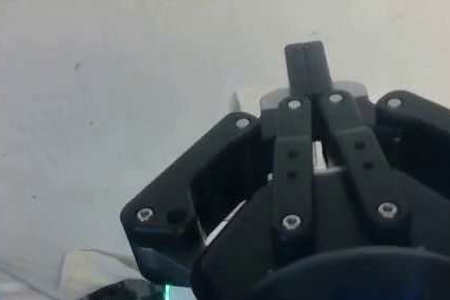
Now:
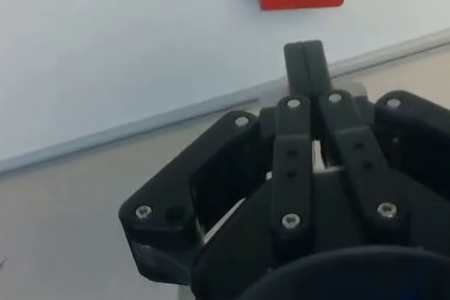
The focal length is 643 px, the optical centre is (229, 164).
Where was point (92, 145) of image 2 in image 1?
out of view
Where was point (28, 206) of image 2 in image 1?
[117, 13]
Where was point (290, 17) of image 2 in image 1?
out of view
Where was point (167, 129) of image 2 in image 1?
out of view
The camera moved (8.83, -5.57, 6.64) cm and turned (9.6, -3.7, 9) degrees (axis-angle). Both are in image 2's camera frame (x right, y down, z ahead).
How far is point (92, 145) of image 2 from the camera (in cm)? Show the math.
Match in image 1: out of view, so can't triangulate
Depth by eye ≈ 48.5 cm
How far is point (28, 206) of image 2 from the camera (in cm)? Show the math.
Match in image 1: (117, 13)
Lens distortion: small
Without the rotation = (117, 13) rotated by (-9.6, 3.7, -9) degrees = (148, 139)
Parallax in x = 148 - 28 = 120 px
Pixels from centre = 148 - 229 = -81 px
Depth = (focal length * move right - pixels from centre * move ahead) / parallax = (643 * 8.83 - (-81) * 6.64) / 120 = (5677.69 - (-537.84)) / 120 = 6215.53 / 120 = 51.8 cm
